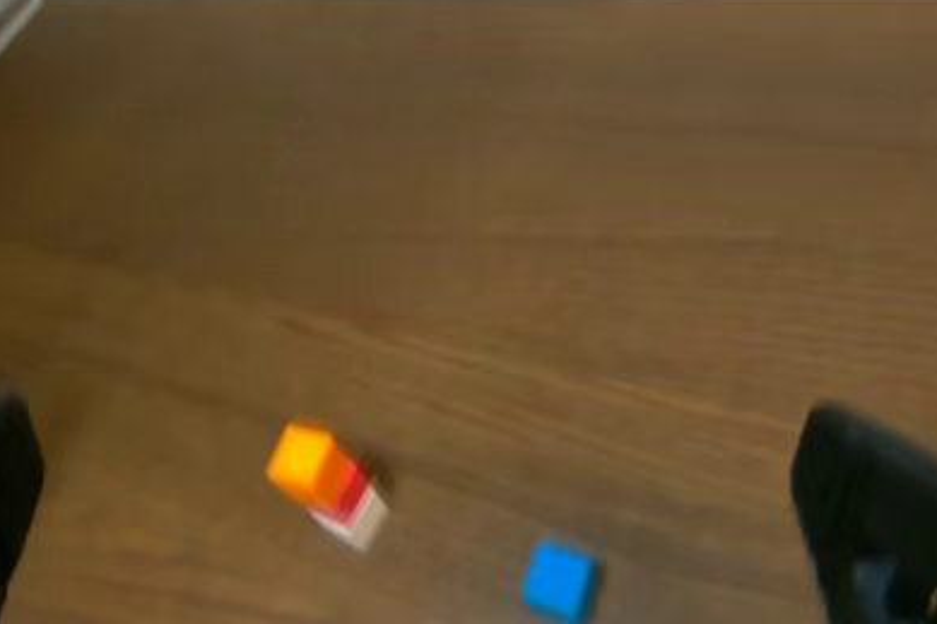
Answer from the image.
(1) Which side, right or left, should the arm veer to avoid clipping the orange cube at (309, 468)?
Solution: Right
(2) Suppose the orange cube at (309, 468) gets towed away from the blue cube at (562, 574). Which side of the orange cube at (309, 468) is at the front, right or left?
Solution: Left
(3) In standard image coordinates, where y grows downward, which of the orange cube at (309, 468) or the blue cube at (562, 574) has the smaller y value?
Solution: The orange cube
